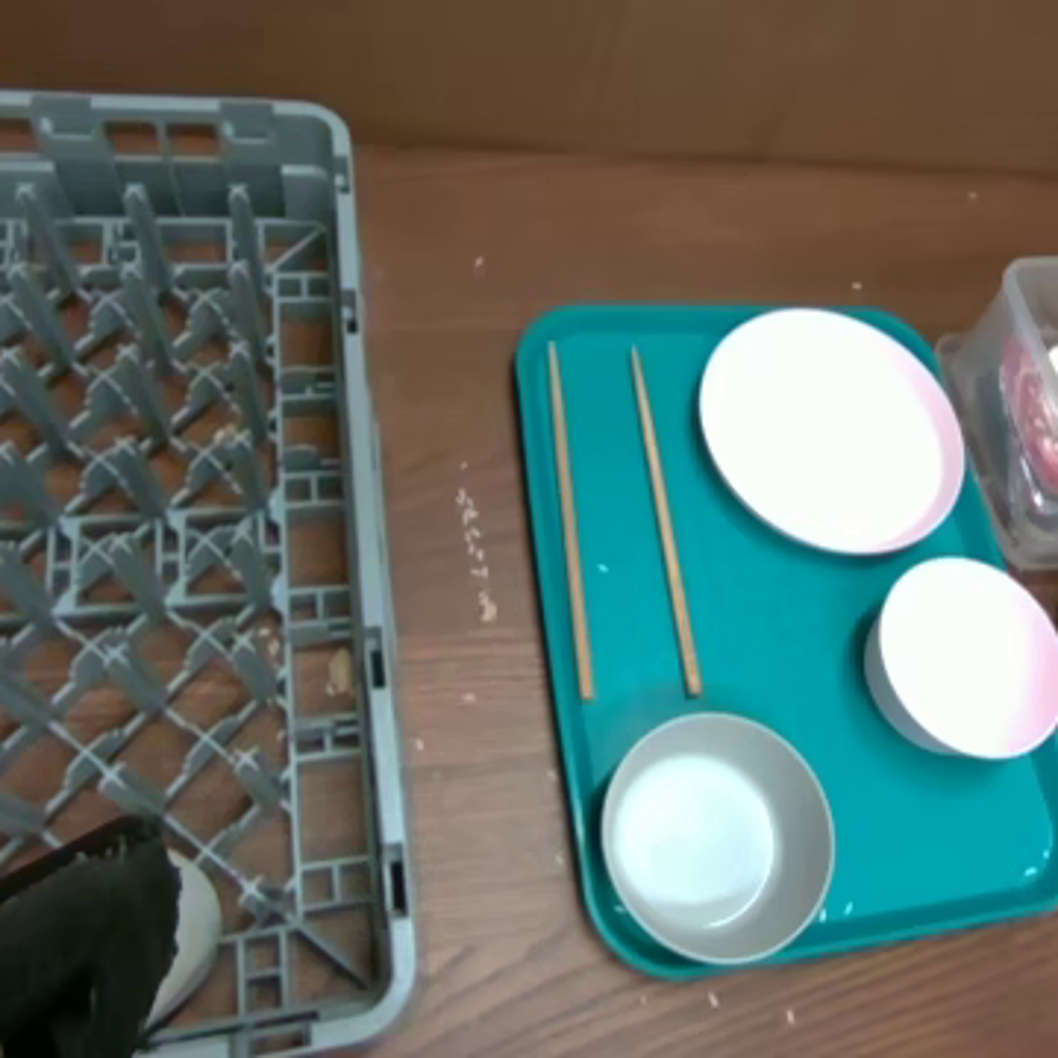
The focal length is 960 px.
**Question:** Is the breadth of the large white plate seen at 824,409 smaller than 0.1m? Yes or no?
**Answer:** no

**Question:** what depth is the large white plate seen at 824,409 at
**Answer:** 652mm

